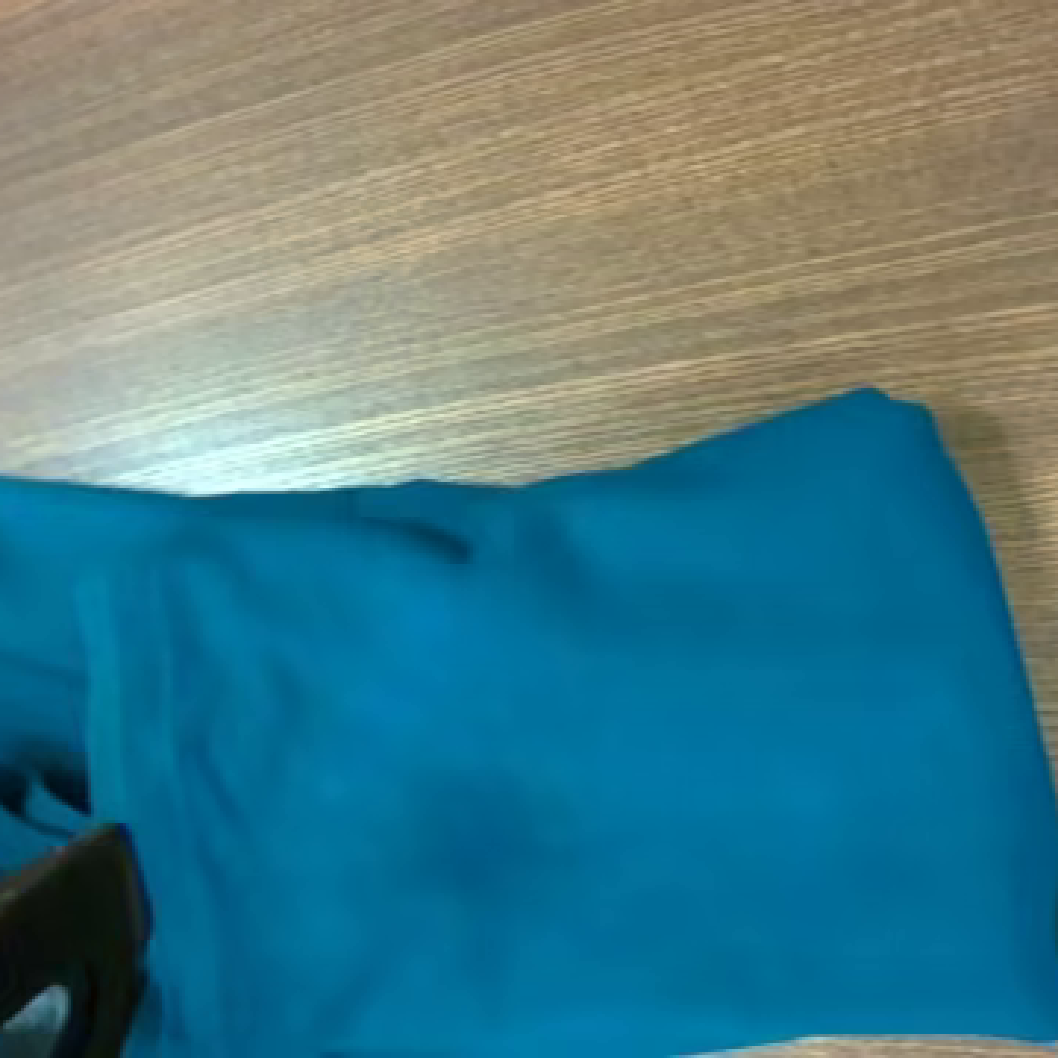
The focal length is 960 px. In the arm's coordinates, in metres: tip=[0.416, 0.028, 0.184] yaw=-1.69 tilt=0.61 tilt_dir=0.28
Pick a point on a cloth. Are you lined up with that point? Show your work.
Cloth: at (562, 762)
Going straight down, the gripper lands at: (793, 733)
Gap right in the image ≈ -0.068 m
Gap up in the image ≈ -0.011 m
Image right, in the arm's axes = (cos(yaw), sin(yaw)) = (cos(-1.69), sin(-1.69)) = (-0.119, -0.993)
Image up, in the arm's axes = (-sin(yaw), cos(yaw)) = (0.993, -0.119)
Move = gap right × image right + gap up × image up = -0.068 × (-0.119, -0.993) + (-0.011) × (0.993, -0.119) = (-0.003, 0.069) m
Target = tip + move = (0.416, 0.028) + (-0.003, 0.069) = (0.413, 0.097) m
Distance to move = √((-0.003)² + 0.069²) = 0.069 m
Lined up (within 0.02 m)? 0.069 ≥ 0.02, so no
